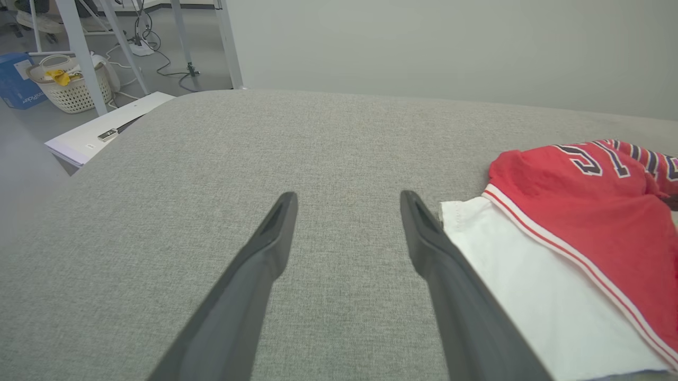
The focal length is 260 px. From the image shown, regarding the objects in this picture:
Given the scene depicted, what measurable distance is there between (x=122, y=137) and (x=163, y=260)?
0.205 metres

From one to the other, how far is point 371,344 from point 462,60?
575 mm

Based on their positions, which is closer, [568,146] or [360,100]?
[568,146]

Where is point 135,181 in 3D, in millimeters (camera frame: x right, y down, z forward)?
(-188, 0, 234)

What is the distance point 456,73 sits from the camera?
55.4 centimetres

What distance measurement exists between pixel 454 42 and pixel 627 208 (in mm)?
434

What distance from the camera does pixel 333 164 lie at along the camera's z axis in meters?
0.252

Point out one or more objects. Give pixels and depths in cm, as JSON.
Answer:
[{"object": "laundry basket", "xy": [71, 88], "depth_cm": 83.5}]

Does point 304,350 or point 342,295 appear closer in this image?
point 304,350

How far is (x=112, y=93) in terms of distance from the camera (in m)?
0.981

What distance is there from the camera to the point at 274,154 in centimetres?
26.1

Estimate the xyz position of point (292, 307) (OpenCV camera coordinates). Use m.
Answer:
(-0.029, 0.078, 0.159)

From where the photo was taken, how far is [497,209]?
21.9cm

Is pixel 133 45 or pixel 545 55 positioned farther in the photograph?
pixel 133 45

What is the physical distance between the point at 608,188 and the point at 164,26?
2.398 meters

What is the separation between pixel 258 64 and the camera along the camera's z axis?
23.25 inches

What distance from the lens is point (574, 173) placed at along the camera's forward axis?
0.220 meters

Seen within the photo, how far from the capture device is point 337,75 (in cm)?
58.8
